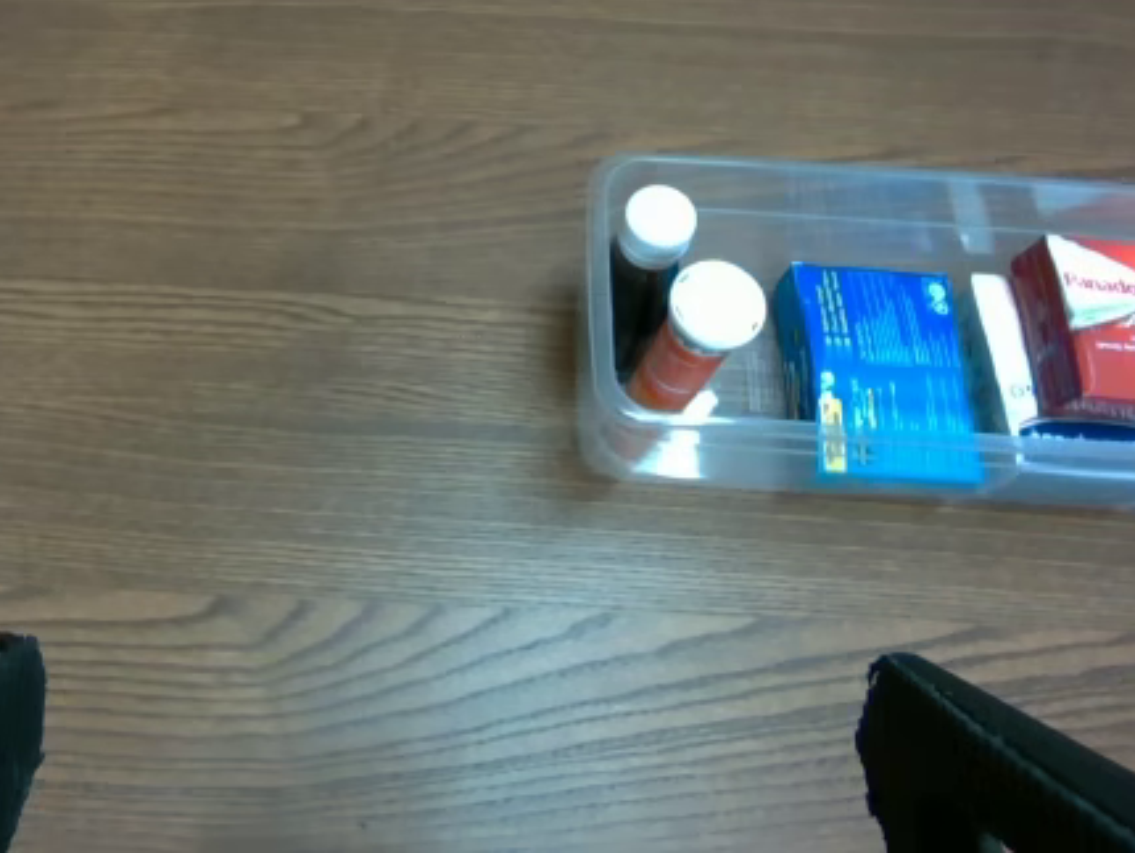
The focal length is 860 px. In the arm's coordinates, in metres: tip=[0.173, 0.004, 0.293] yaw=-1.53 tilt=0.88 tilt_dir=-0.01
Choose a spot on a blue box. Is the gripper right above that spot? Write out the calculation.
Blue box: pixel (864, 320)
Where the gripper would land: (407, 746)
Error right in the picture ≈ 0.221 m
Error up in the picture ≈ 0.196 m
Picture right, in the arm's axes = (cos(yaw), sin(yaw)) = (cos(-1.53), sin(-1.53)) = (0.041, -0.999)
Picture up, in the arm's axes = (-sin(yaw), cos(yaw)) = (0.999, 0.041)
Move = error right × picture right + error up × picture up = 0.221 × (0.041, -0.999) + 0.196 × (0.999, 0.041) = (0.205, -0.213) m
New position = tip + move = (0.173, 0.004) + (0.205, -0.213) = (0.378, -0.209) m
Distance to move = √(0.205² + (-0.213)²) = 0.296 m
Lined up (within 0.02 m)? 0.296 ≥ 0.02, so no
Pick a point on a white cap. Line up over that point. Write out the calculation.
White cap: pixel (661, 217)
Where the gripper would land: (407, 746)
Error right in the picture ≈ 0.096 m
Error up in the picture ≈ 0.196 m
Picture right, in the arm's axes = (cos(yaw), sin(yaw)) = (cos(-1.53), sin(-1.53)) = (0.041, -0.999)
Picture up, in the arm's axes = (-sin(yaw), cos(yaw)) = (0.999, 0.041)
Move = error right × picture right + error up × picture up = 0.096 × (0.041, -0.999) + 0.196 × (0.999, 0.041) = (0.200, -0.088) m
New position = tip + move = (0.173, 0.004) + (0.200, -0.088) = (0.373, -0.084) m
Distance to move = √(0.200² + (-0.088)²) = 0.219 m
Already lined up (within 0.02 m)? 0.219 ≥ 0.02, so no
